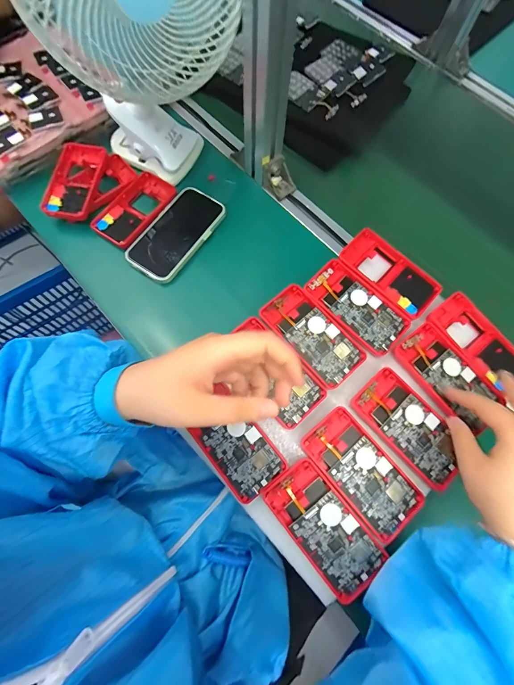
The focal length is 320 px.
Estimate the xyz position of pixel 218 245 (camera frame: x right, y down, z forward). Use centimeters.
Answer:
(-5.9, -14.9, 48.9)

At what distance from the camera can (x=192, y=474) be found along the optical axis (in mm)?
447

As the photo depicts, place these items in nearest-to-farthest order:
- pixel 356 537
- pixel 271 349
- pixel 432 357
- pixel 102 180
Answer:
pixel 271 349, pixel 356 537, pixel 432 357, pixel 102 180

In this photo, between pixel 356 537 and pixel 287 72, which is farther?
pixel 287 72

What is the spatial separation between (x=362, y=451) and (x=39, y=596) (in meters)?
0.277

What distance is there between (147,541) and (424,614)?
0.228m

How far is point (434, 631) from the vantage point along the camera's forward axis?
0.702ft

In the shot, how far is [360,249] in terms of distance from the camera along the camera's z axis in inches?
15.95

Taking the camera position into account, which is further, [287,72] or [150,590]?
[287,72]

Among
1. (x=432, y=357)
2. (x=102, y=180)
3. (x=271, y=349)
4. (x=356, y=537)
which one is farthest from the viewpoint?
(x=102, y=180)

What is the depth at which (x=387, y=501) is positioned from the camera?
31.1 centimetres

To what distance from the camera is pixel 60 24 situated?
11.46 inches

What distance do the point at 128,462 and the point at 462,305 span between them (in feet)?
1.558

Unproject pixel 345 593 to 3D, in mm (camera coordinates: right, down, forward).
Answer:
(82, 233, 294)

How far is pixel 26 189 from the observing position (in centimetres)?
49.0

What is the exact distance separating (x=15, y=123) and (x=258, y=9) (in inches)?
15.08

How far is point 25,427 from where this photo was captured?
23.3 centimetres

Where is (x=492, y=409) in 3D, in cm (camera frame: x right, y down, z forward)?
(20.9, 6.0, 28.1)

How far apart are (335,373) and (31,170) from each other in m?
0.535

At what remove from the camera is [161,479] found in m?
0.427

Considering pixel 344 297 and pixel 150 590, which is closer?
pixel 150 590

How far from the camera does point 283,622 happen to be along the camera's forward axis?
412mm

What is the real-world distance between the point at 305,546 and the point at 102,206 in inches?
19.97
